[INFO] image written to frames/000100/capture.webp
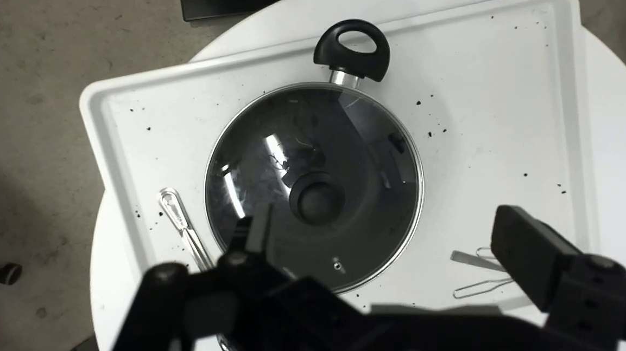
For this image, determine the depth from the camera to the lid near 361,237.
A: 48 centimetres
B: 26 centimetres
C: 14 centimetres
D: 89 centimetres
A

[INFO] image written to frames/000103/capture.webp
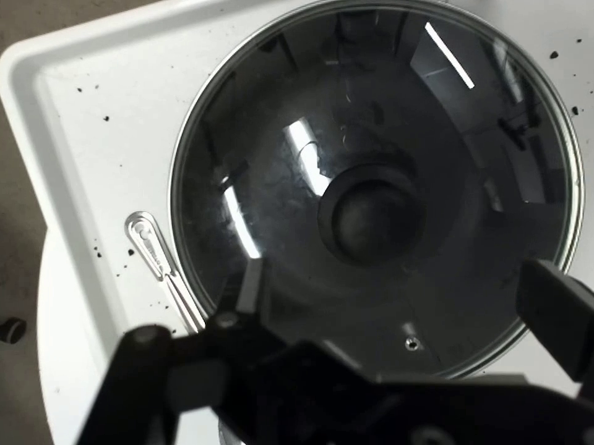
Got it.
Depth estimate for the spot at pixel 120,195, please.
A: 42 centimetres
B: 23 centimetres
A

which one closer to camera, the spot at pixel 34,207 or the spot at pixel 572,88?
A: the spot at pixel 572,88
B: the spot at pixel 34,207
A

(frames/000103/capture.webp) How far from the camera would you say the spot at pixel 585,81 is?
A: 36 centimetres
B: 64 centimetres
A

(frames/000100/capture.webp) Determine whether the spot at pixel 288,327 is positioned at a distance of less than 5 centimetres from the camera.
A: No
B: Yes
A

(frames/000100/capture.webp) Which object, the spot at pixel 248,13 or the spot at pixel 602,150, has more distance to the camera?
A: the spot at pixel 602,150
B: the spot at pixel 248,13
B

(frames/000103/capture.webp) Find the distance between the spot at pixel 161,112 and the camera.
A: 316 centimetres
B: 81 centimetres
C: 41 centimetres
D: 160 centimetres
C

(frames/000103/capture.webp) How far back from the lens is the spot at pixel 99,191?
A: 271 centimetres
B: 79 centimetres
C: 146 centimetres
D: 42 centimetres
D

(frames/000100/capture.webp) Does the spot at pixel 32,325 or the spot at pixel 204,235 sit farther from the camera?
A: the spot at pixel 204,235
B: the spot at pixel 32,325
B

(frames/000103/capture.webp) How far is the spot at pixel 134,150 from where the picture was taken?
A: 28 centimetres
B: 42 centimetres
B

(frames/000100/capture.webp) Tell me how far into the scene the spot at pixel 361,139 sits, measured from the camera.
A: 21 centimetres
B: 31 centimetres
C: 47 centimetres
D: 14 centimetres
C

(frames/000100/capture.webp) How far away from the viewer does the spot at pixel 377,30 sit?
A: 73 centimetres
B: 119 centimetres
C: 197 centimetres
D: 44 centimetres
D

